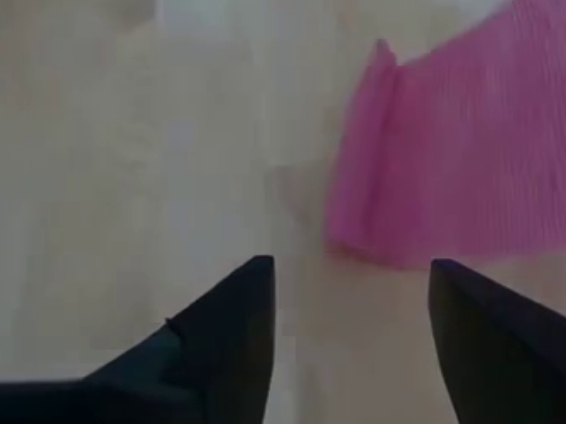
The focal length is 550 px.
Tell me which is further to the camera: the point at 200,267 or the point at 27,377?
the point at 200,267

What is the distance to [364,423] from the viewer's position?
0.169 meters

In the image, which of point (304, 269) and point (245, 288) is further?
point (304, 269)

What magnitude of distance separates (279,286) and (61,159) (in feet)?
0.329

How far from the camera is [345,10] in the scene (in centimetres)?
26.9

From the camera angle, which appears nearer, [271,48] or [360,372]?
[360,372]

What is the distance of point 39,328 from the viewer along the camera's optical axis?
0.182 meters

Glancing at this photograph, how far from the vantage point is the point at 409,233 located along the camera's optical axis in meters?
0.200

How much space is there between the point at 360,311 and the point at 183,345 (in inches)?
4.95

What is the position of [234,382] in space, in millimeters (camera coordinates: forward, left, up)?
(73, 6, -22)

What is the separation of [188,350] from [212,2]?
0.236m

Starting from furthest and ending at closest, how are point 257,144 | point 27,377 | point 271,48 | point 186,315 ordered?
1. point 271,48
2. point 257,144
3. point 27,377
4. point 186,315

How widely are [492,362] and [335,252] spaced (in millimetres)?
122

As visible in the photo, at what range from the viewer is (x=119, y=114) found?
230 millimetres

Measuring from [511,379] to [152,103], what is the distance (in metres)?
0.194

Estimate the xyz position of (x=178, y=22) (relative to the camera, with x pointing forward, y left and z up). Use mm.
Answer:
(260, 50, 91)

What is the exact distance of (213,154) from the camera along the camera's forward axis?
0.221m

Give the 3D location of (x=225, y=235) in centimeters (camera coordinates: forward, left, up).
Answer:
(20.1, 2.1, -0.8)

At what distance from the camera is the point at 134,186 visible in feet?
0.693

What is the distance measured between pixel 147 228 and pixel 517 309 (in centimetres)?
14.8

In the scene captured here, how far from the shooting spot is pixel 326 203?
0.690ft

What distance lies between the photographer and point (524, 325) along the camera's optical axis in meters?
0.075

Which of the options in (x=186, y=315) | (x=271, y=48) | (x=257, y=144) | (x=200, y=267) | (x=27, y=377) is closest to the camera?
(x=186, y=315)
